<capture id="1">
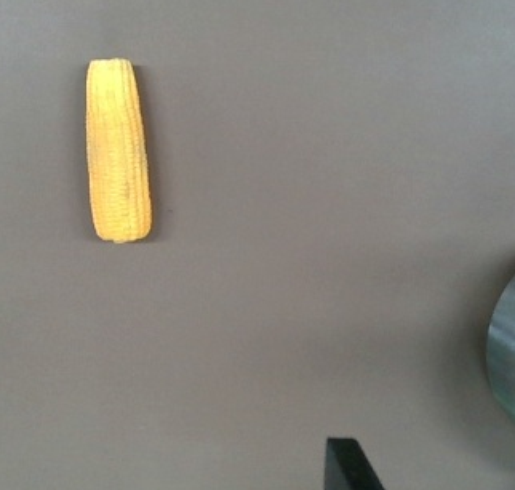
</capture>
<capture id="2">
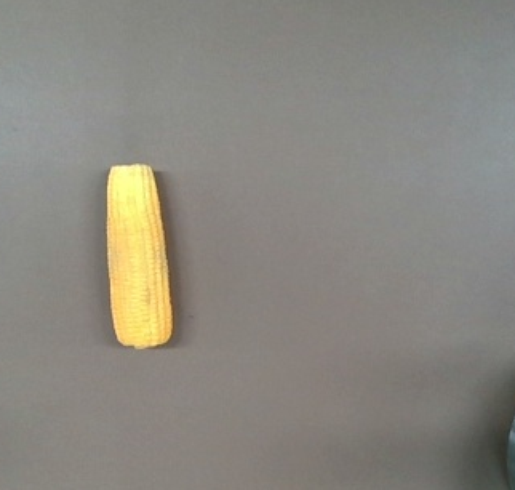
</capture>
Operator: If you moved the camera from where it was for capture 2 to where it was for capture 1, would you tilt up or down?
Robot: Down
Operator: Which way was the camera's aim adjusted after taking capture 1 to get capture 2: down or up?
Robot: Up
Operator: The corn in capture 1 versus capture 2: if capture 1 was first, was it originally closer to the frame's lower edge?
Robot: No
